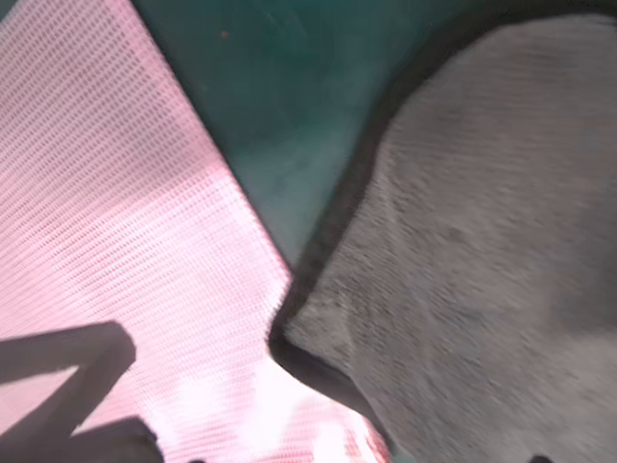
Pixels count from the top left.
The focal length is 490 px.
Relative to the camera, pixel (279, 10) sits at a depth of 17 cm.
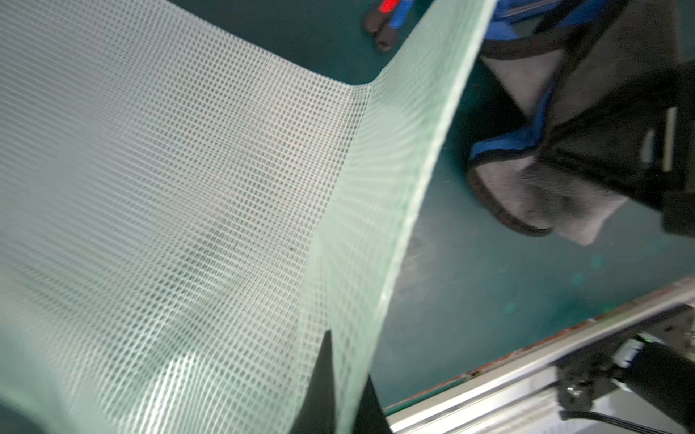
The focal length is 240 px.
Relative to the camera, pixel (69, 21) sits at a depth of 14 cm.
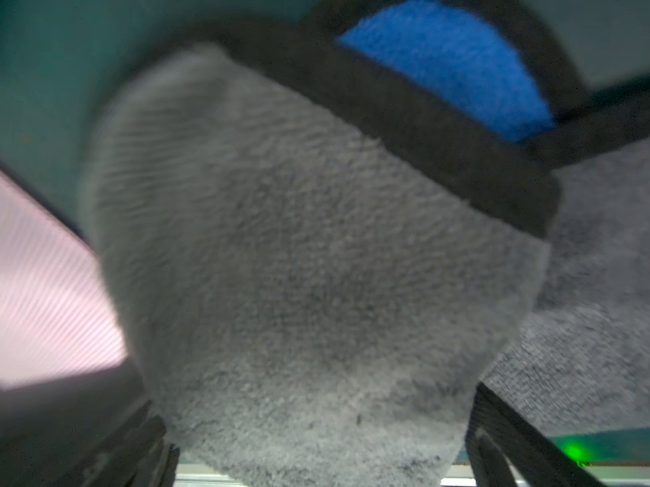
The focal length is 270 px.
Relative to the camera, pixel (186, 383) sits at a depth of 9 cm.
